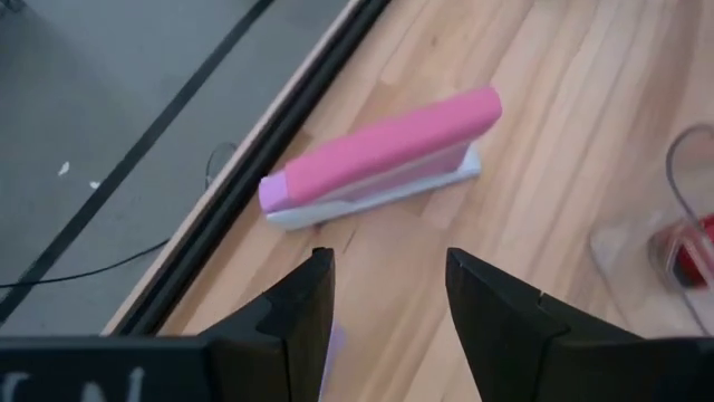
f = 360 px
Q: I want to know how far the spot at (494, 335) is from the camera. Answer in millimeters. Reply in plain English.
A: Relative to the camera, the spot at (494, 335) sits at a depth of 76 millimeters.
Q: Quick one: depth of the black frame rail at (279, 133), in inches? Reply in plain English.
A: The distance between the lens and the black frame rail at (279, 133) is 12.1 inches.
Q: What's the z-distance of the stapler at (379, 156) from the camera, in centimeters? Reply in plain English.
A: From the lens, the stapler at (379, 156) is about 22.9 centimeters away.
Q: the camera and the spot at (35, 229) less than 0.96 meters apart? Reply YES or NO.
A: NO
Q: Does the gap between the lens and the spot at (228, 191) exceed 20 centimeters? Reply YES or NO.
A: YES
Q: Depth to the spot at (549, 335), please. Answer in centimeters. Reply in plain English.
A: In camera coordinates, the spot at (549, 335) has a depth of 5.9 centimeters.
